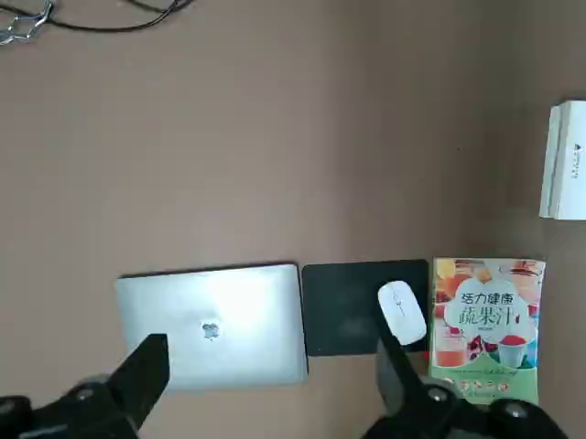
how long is the silver laptop actually, not in the image
(Unit: centimetres) Round it. Return JSON.
Answer: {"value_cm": 30}
